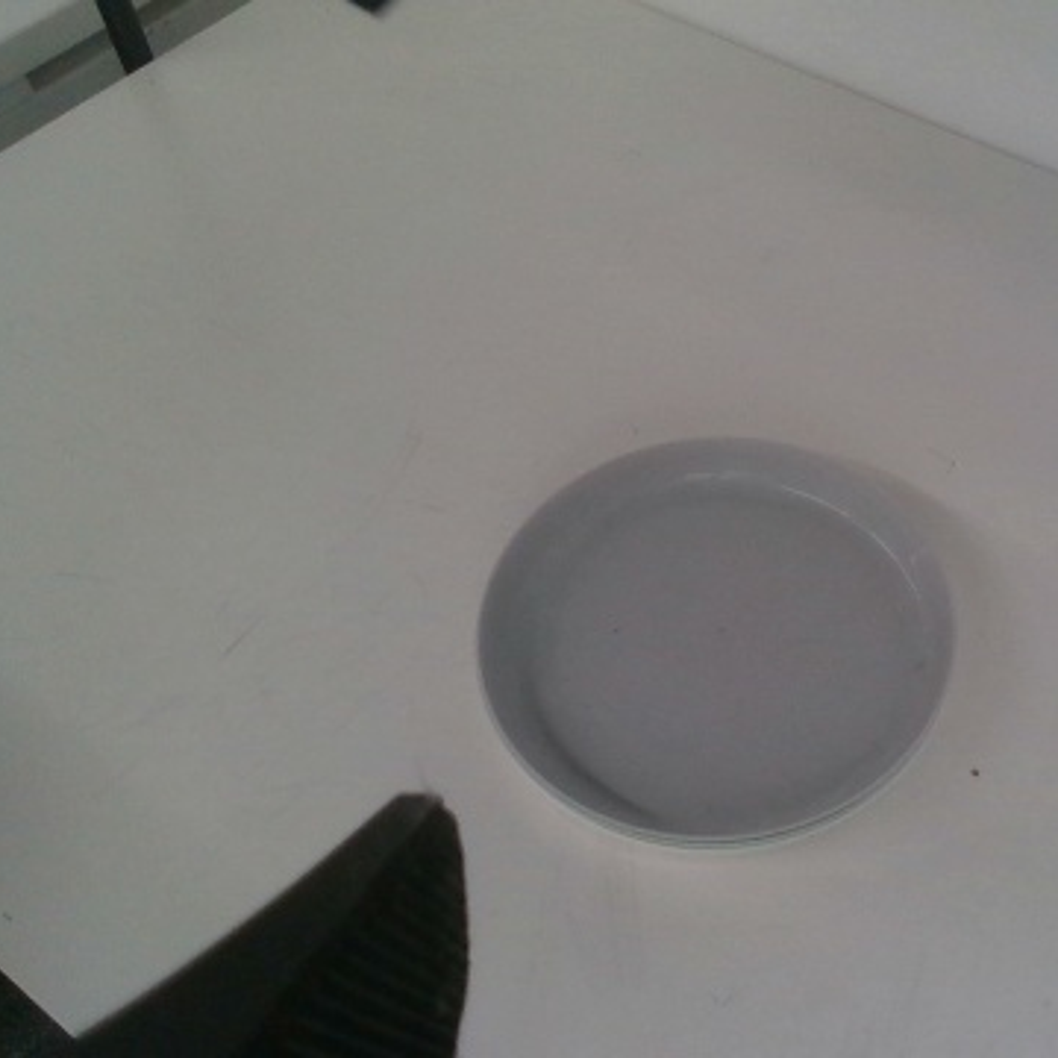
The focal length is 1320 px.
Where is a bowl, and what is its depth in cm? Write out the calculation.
Location: (715, 633)
Opposite edges: (480, 642), (953, 642)
Size in pixels = 953 − 480 = 473 px
Physical size ≈ 18.4 cm
Distance from the camera = focal length × physical size ÷ size in pixels = 1320 × 18.4 ÷ 473 = 51.3 cm
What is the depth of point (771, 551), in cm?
55.5
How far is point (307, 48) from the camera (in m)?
0.797
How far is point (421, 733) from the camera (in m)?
0.512
